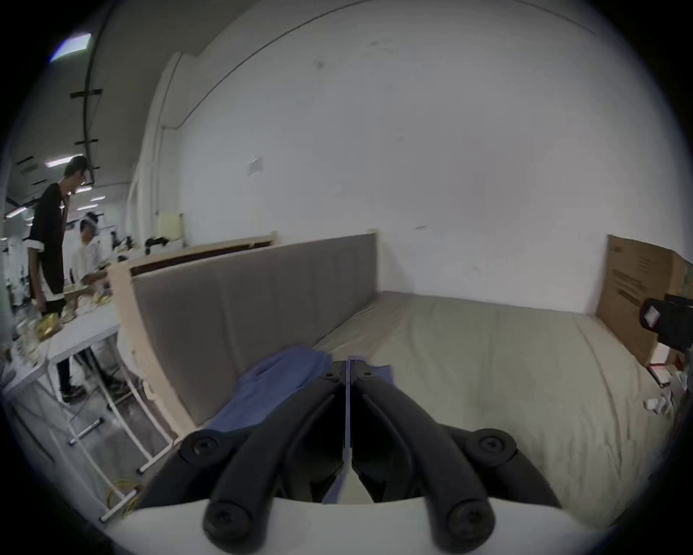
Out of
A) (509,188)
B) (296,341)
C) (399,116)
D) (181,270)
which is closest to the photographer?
(181,270)

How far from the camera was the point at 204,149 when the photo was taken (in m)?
2.031

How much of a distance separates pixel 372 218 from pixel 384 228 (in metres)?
0.097

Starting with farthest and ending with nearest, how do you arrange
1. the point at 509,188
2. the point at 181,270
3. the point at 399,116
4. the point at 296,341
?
the point at 399,116, the point at 509,188, the point at 296,341, the point at 181,270

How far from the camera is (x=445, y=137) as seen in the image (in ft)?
2.909

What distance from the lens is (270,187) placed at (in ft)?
5.122

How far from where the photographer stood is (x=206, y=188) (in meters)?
2.118

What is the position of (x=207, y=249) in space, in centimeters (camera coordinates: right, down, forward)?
(-85.1, -17.4, 106.2)

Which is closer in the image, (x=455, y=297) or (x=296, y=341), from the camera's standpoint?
(x=296, y=341)

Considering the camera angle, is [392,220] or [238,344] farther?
[392,220]

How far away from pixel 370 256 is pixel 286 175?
3.265ft

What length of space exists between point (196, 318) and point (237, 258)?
16.2 centimetres

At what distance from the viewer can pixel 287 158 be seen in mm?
1414

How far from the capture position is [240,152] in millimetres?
1668

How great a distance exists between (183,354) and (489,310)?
1202mm

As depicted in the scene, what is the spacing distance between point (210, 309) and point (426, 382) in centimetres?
55.5

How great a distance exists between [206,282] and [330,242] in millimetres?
475

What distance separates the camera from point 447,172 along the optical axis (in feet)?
3.098

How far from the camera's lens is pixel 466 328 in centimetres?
73.6

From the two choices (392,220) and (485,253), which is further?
(392,220)

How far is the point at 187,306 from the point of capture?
32.2 centimetres

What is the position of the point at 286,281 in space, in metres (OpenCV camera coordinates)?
(-0.170, 0.009, 0.561)

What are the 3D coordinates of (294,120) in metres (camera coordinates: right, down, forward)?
(-0.418, -1.268, 1.300)
